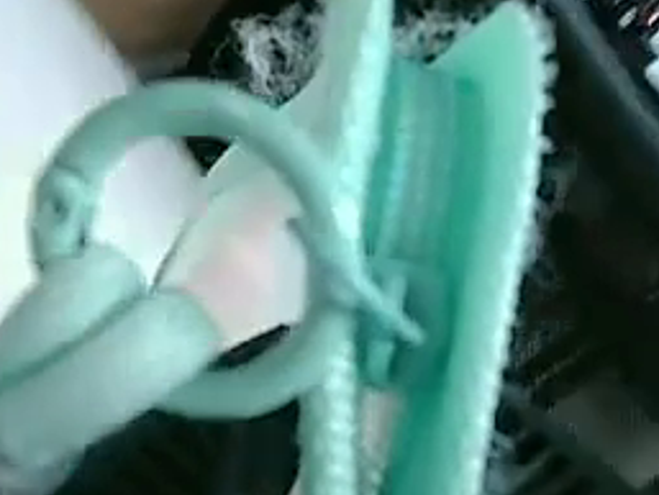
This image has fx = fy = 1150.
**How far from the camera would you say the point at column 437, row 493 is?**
about 0.11 m

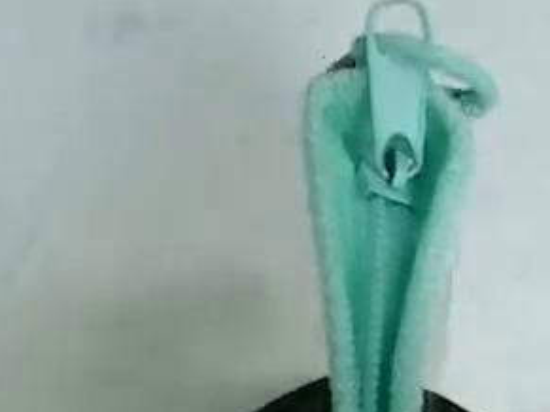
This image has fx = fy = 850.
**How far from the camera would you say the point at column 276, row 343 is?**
about 0.34 m

